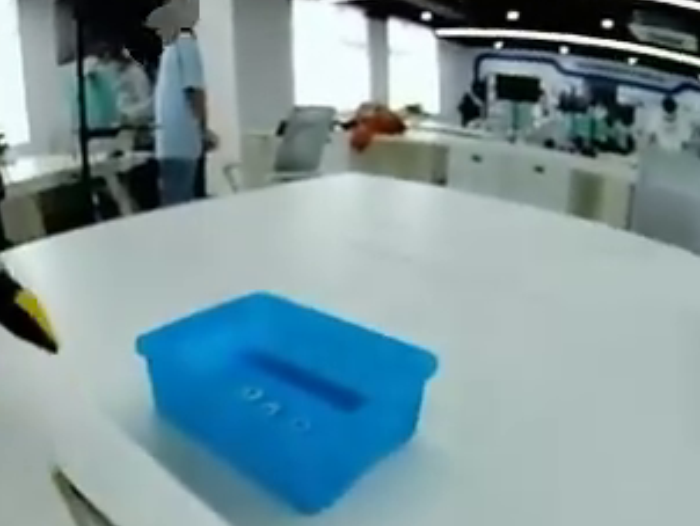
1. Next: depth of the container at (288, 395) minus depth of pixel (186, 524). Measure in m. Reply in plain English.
Just about 0.120 metres.
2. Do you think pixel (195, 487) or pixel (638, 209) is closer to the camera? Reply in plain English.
Pixel (195, 487) is closer to the camera.
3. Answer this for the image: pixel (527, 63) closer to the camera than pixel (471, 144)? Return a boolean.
false
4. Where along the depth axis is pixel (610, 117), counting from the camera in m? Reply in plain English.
4.696 metres or so.
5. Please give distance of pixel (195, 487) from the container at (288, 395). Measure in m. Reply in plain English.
0.107 metres
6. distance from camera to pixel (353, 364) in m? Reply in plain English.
0.333 metres.
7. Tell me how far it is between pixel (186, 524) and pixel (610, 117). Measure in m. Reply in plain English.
Approximately 5.687 metres.
